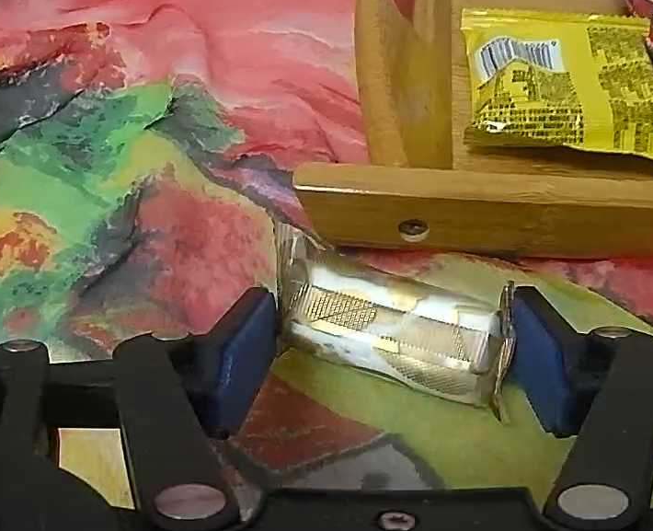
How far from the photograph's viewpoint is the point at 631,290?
0.179 m

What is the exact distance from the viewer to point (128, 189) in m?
0.222

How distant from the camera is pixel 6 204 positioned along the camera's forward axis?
22.4 cm

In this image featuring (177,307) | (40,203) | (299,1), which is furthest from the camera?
(299,1)

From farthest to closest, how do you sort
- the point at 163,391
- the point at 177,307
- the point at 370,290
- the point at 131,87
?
the point at 131,87 → the point at 177,307 → the point at 370,290 → the point at 163,391

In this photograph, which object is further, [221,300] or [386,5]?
[386,5]

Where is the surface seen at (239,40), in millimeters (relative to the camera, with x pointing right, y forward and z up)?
(-39, 284, 96)

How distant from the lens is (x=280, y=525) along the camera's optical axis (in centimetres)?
6.4

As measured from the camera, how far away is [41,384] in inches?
3.58

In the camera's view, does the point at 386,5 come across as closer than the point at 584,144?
No

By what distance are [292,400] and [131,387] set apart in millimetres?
83

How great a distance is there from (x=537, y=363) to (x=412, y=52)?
0.136 metres

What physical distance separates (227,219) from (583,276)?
10.7 centimetres

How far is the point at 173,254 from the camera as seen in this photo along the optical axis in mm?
203

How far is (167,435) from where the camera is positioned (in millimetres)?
79

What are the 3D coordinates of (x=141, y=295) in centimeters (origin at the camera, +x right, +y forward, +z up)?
(-5.4, 19.5, -1.0)

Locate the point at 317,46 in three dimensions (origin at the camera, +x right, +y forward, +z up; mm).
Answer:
(-4, 278, 91)

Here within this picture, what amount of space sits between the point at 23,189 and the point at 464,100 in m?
0.161

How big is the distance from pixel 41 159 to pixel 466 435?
0.176 meters

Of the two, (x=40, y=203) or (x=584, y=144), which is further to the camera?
(x=40, y=203)

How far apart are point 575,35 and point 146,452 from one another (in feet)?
0.711

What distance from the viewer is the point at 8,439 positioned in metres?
0.076

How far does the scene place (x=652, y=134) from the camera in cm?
19.5
